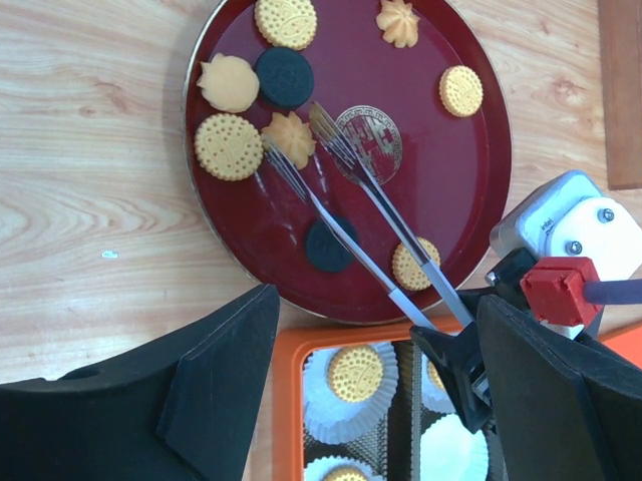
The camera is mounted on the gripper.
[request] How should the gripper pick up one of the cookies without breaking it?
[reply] Gently, by its sides
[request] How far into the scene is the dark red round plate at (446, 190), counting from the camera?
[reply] 16.6 inches
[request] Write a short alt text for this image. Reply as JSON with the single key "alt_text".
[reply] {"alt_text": "A robot gripper with two thin forked fingers reaching over a dark red round plate of small cookies on a wooden surface"}
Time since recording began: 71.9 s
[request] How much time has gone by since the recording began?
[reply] 71.9 s
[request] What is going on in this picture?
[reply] A gripper with slender forked fingers is held over a dark red plate of cookies, next to an orange-edged box with more cookies in paper cups.
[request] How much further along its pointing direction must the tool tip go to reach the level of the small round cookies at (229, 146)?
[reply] 6.7 inches
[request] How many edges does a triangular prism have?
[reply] Nine edges
